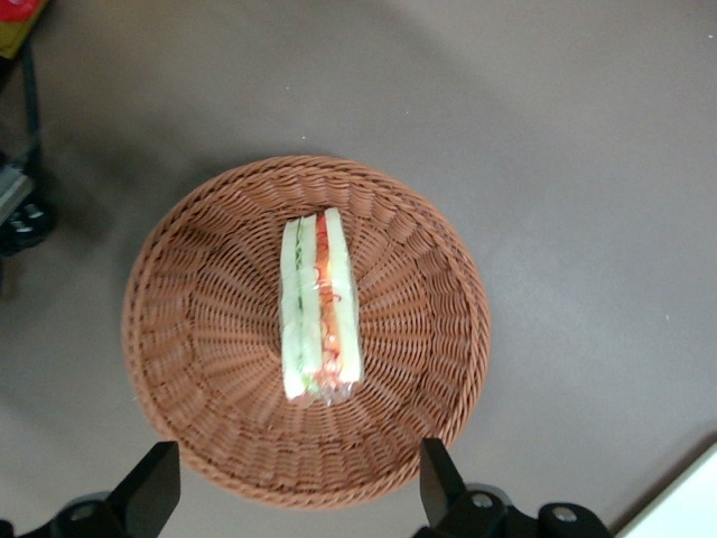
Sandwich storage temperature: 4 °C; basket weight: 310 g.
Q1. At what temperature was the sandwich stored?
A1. The sandwich was stored at 4 °C.

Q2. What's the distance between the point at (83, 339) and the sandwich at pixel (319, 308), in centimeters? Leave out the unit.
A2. 25.7

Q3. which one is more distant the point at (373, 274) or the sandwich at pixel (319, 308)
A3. point at (373, 274)

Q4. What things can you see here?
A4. A wrapped sandwich, a round wicker basket, black gripper parts, a dark object with a cable, a red and yellow object and a pale-edged surface are in view.

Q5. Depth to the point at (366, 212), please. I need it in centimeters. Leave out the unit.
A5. 36.0

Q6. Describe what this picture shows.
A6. Seen from above, a woven brown basket sits on a grey surface with a plastic-wrapped sandwich inside it, and two black gripper fingers reach in from the bottom edge.

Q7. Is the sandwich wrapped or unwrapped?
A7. The sandwich is wrapped in clear plastic.

